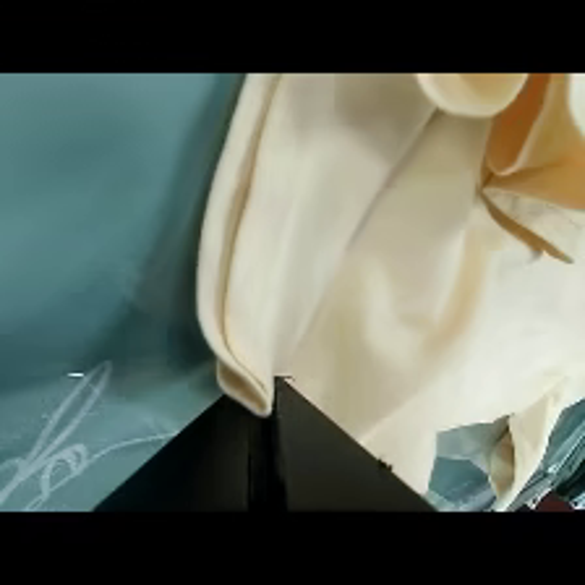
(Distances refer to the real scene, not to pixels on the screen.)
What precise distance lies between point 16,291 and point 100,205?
2.5 cm

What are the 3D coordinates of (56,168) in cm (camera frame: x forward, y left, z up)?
(12.1, 4.2, 2.6)

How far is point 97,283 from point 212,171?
0.037 metres

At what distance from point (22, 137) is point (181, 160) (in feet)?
0.117

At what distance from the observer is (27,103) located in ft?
0.365

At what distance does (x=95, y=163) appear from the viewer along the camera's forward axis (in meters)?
0.126

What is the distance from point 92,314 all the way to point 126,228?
0.022 m

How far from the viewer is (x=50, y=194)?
12.3cm

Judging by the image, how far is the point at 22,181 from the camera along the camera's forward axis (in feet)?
0.386

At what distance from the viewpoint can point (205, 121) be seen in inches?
5.42

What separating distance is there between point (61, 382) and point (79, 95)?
6.8 centimetres

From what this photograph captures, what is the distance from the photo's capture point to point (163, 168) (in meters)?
0.137

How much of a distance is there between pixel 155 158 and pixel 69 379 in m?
0.058

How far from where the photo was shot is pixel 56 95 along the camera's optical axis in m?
0.114

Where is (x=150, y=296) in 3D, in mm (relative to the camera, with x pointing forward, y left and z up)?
(154, 30, 2)

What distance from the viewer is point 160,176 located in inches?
5.41

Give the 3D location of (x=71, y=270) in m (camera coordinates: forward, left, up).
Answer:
(0.135, 0.043, 0.007)

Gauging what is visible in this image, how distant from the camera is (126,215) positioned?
13.7cm
